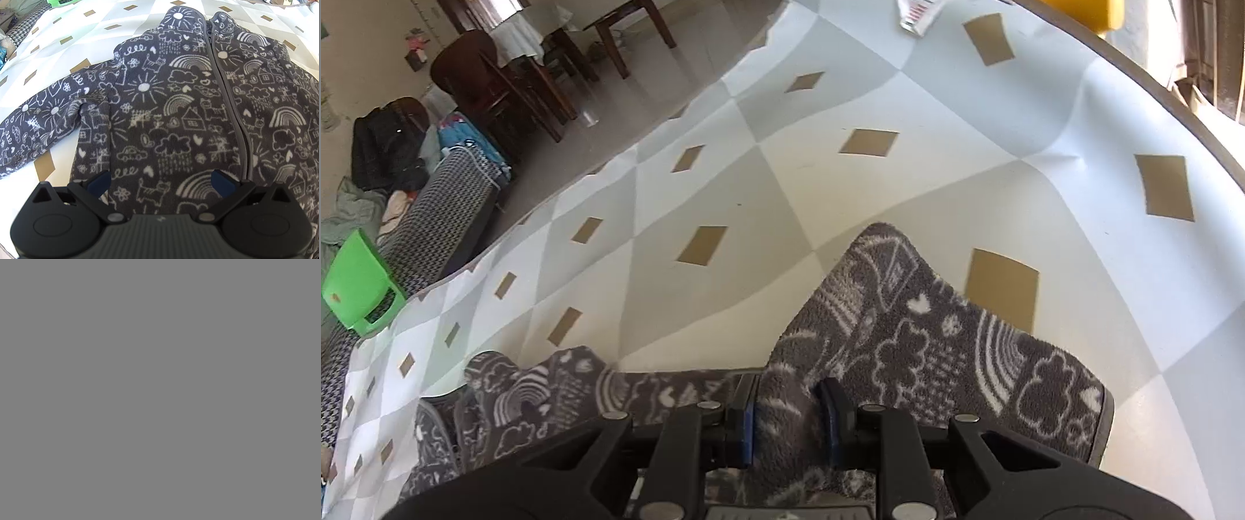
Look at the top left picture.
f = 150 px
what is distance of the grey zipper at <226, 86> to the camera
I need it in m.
0.192 metres
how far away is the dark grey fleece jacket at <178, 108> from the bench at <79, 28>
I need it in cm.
49.0 centimetres
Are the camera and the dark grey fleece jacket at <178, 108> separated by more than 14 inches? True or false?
false
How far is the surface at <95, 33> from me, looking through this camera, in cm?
32.3 centimetres
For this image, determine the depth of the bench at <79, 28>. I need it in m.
0.393 metres
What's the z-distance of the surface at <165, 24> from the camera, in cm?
22.4 centimetres
